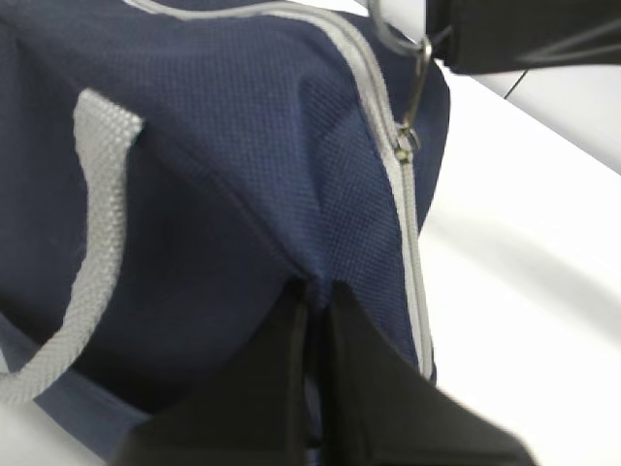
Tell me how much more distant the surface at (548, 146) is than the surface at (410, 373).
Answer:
55.9 cm
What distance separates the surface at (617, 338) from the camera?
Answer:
45.4 cm
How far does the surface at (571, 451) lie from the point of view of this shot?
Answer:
36.4 cm
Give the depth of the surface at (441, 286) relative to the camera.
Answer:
42.7 cm
